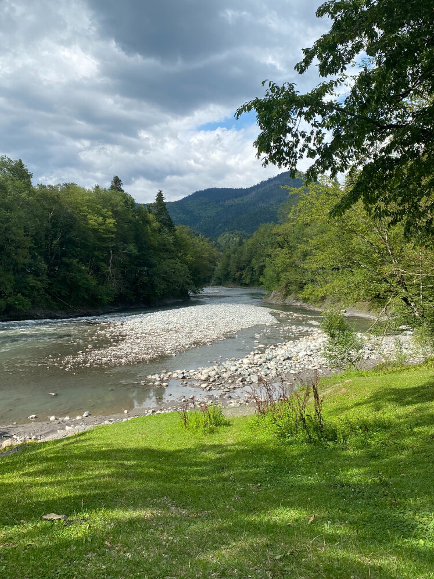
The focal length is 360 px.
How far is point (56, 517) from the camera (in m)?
4.762
